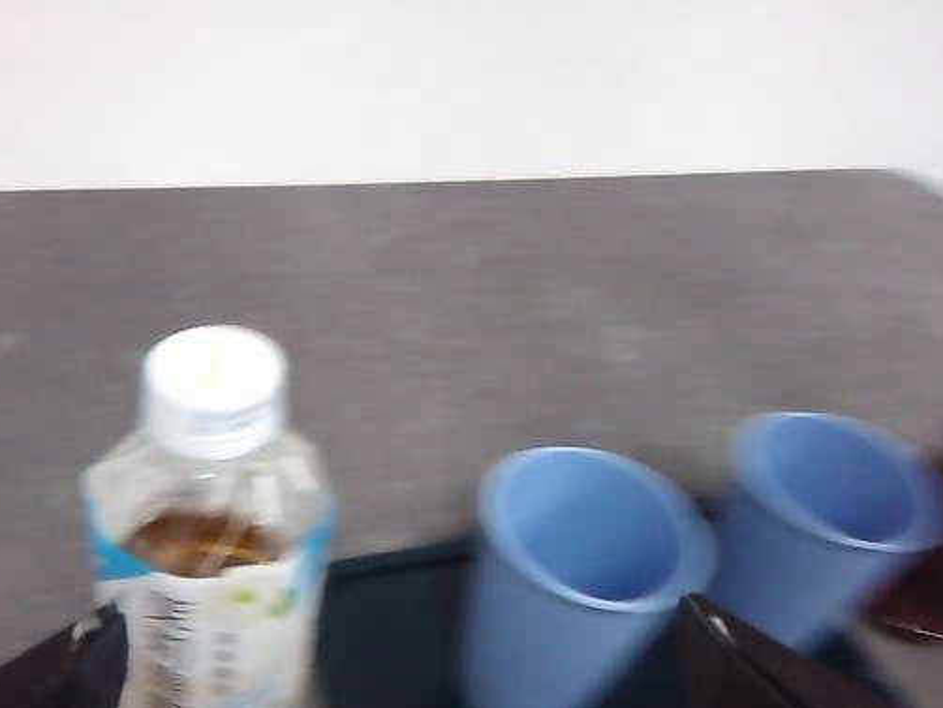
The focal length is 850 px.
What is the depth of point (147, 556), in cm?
20.6
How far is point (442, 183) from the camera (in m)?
0.79
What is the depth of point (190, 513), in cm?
20.8
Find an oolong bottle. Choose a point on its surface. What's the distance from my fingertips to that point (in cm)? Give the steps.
Where the fingertips would meet: pixel (411, 625), depth: about 12.3 cm
Oolong bottle: pixel (209, 504), depth: about 20.8 cm
Ahead = object depth - fingertip depth = 20.8 - 12.3 = 8.5 cm
Right of the fingertips: about -4.9 cm
Down from the fingertips: about -0.9 cm
Straight-line distance = sqrt(ahead^2 + right^2 + down^2) = sqrt(8.5^2 + (-4.9)^2 + (-0.9)^2) = 9.9 cm
